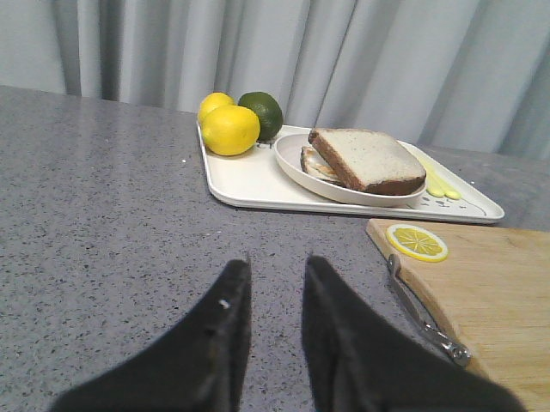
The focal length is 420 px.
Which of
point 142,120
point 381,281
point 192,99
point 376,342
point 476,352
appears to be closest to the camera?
point 376,342

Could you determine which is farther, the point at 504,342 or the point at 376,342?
the point at 504,342

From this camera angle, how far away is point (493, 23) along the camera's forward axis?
2.467 ft

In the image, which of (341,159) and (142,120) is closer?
(341,159)

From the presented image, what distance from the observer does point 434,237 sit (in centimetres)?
42.3

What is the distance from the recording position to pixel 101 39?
63.8 cm

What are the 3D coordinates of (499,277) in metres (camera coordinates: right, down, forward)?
(0.203, 0.082, 0.385)

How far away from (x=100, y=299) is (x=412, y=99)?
676 mm

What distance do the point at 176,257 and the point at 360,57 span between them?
52.7cm

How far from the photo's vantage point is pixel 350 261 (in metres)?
0.39

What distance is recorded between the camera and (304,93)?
0.73m

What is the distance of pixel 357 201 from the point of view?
46.3 cm

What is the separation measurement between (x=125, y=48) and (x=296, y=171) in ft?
1.18

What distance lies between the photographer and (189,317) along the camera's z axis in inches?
3.29

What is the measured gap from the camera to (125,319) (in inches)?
10.68

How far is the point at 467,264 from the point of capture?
1.289 ft

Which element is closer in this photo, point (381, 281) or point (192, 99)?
point (381, 281)

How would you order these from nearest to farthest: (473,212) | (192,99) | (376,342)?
(376,342) < (473,212) < (192,99)

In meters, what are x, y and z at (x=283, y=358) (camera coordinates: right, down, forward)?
(0.005, 0.108, 0.267)

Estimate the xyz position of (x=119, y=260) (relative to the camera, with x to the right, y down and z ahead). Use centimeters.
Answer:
(-11.9, 5.6, 32.1)

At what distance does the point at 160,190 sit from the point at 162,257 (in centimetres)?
11.7

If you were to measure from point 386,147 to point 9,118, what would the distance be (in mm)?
474

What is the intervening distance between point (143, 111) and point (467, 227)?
48.1 cm
